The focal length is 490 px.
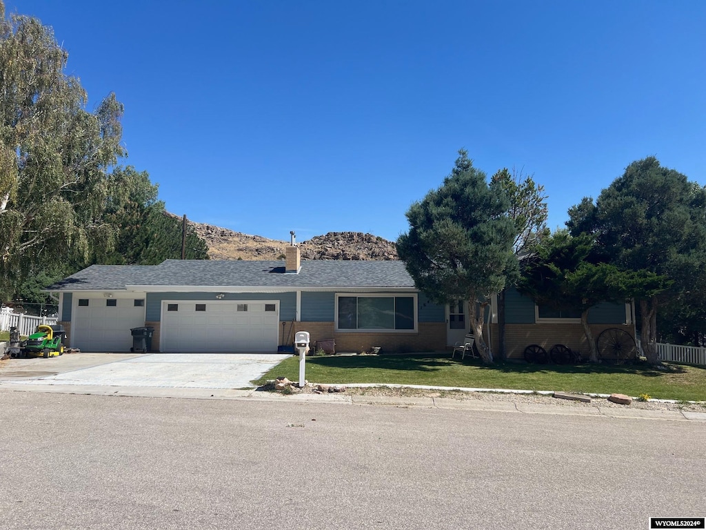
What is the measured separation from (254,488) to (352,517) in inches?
45.1

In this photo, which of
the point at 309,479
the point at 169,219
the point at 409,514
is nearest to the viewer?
the point at 409,514

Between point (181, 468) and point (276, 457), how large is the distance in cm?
109

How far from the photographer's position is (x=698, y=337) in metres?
28.0

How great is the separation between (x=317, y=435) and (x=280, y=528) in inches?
124

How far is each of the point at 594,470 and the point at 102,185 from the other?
19562 mm

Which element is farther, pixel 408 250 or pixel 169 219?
pixel 169 219

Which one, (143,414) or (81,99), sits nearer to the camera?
(143,414)

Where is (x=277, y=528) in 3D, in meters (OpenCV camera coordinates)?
(-0.60, 2.09, 3.89)

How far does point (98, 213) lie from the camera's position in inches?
797

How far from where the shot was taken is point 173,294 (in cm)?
1925

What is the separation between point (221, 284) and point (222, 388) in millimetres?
8584

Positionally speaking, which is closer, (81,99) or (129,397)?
(129,397)

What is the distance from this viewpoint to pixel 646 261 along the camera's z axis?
15266mm

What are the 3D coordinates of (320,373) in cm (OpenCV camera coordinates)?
(-84, 285, 1291)

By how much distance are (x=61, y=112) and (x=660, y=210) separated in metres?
21.4

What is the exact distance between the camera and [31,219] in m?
16.6

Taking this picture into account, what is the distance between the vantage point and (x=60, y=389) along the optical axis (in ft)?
35.1

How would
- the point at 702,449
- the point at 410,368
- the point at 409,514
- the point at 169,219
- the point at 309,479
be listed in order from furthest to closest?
the point at 169,219 > the point at 410,368 > the point at 702,449 > the point at 309,479 > the point at 409,514

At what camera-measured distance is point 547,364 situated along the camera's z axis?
16391 mm

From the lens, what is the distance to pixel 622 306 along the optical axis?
17562 millimetres

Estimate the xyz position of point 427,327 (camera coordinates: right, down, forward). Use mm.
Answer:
(2833, 2385, 18812)

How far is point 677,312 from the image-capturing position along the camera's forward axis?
23.6 metres
